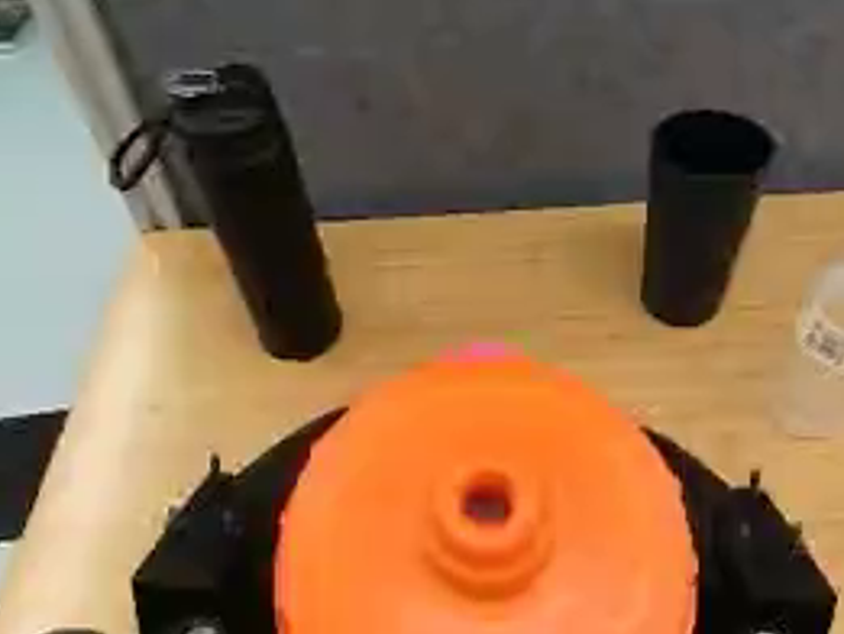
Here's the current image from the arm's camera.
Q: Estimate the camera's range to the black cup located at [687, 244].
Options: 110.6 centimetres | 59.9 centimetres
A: 59.9 centimetres
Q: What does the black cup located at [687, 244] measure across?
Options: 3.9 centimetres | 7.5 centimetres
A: 7.5 centimetres
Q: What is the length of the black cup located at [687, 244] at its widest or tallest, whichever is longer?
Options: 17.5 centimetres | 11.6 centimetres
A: 17.5 centimetres
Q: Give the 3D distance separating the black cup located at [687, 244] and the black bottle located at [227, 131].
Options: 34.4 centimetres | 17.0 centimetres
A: 34.4 centimetres
